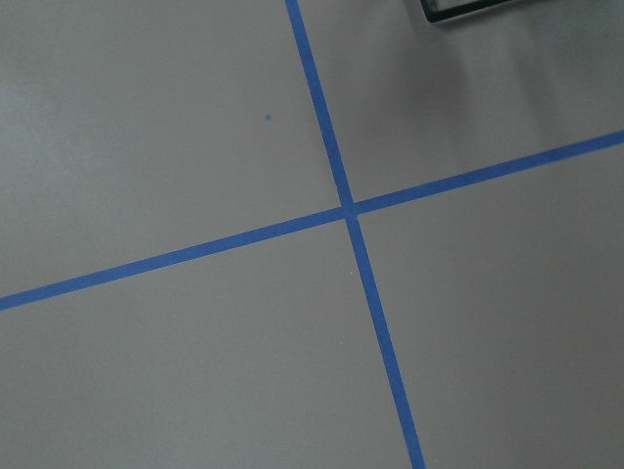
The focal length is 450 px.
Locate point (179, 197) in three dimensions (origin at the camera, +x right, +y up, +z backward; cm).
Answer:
(-10.9, 3.0, -37.5)

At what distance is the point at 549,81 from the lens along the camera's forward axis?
0.365m

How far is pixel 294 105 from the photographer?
37.4 centimetres

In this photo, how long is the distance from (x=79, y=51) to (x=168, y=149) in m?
0.116

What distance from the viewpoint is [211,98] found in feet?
1.241

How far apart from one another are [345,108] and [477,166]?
116 millimetres

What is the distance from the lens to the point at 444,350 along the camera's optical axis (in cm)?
35.8

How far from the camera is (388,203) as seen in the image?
14.39 inches

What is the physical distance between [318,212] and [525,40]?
0.217m

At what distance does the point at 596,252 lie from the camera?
35.6 centimetres

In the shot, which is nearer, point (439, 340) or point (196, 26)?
point (439, 340)

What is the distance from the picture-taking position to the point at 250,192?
0.372m

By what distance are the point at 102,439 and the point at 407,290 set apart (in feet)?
0.900

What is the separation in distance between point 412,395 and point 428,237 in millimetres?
125

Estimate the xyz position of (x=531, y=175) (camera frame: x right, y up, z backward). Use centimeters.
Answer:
(17.5, 4.7, -36.2)

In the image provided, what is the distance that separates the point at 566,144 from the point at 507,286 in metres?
0.122

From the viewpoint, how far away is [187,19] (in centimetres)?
38.3

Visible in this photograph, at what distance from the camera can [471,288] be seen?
360 mm

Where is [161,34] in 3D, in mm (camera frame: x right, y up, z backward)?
(-127, 168, -384)
